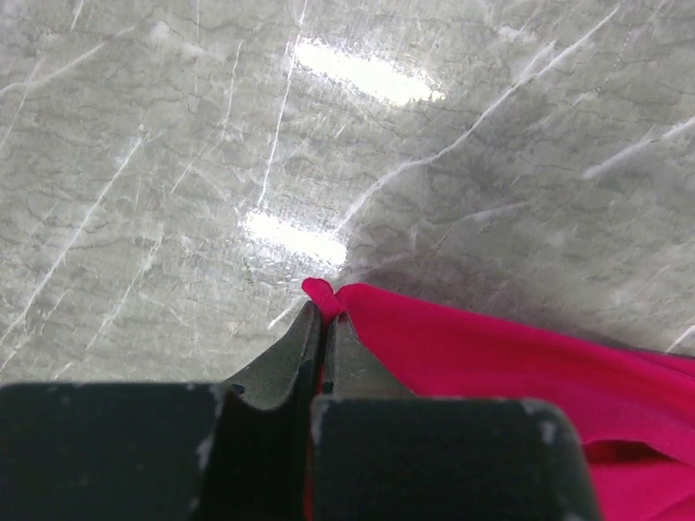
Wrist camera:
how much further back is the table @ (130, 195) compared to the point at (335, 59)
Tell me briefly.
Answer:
The table @ (130, 195) is farther by 3.1 cm.
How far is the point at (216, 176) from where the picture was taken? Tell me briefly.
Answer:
18.6 cm.
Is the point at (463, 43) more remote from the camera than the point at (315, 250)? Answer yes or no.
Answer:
no
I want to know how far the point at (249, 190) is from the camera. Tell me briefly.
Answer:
Approximately 18.5 cm.
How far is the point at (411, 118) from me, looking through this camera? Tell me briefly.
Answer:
The point at (411, 118) sits about 16.6 cm away.
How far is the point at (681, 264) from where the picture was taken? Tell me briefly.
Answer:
About 16.6 cm from the camera.
